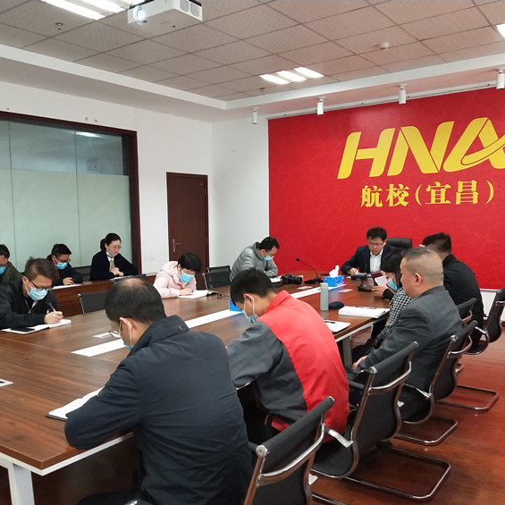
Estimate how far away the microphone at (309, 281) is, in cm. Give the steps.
Edge pixels: (299, 258), (309, 284)
Real span parallel to the image plane ~ 25.1 cm
Span in pixels = sqrt((309 - 299)**2 + (284 - 258)**2) = 28 px
Focal length ~ 620 px
Depth = focal length * real span / span in pixels = 620 * 25.1 / 28 = 555.8 cm
